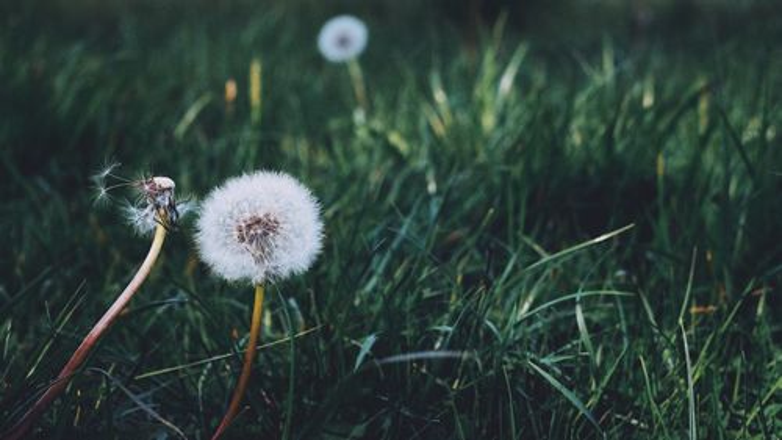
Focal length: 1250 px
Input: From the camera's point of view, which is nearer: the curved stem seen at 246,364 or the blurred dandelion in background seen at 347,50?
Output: curved stem
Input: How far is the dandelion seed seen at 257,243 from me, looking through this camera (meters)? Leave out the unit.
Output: 0.461
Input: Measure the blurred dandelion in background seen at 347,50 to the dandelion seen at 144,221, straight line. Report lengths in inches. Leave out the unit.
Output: 22.1
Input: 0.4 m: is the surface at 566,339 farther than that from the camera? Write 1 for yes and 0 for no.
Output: 1
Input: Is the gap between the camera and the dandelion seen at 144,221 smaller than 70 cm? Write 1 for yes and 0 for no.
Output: 1
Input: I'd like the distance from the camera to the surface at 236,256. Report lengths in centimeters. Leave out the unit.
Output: 46.0
